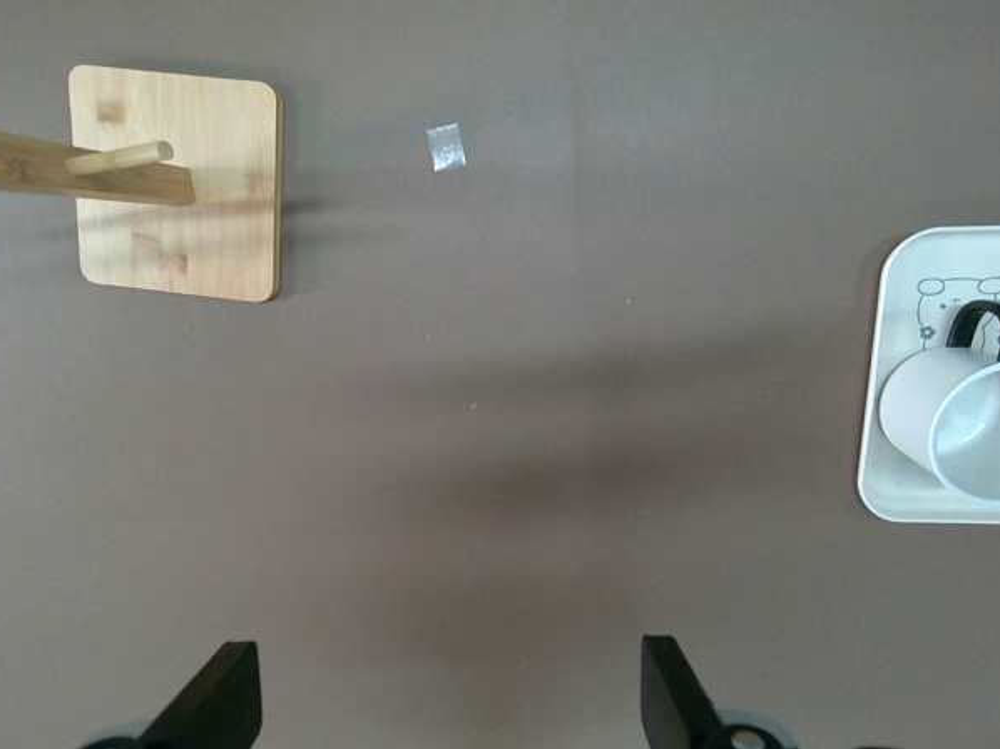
Locate the small pale scrap first; is the cup on its left or right side in the image? right
On screen, is the cup positioned down or up compared with the small pale scrap? down
Does forward motion of 20in put the gripper's fingertips on the far side of the point level with the small pale scrap? yes
Would the gripper's fingertips pass the cup on a forward move of 30in? yes
